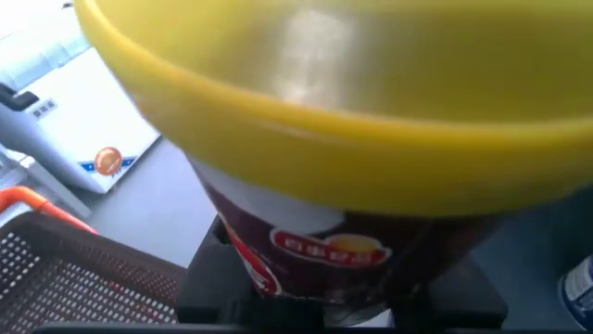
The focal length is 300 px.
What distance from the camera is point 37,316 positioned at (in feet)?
1.41
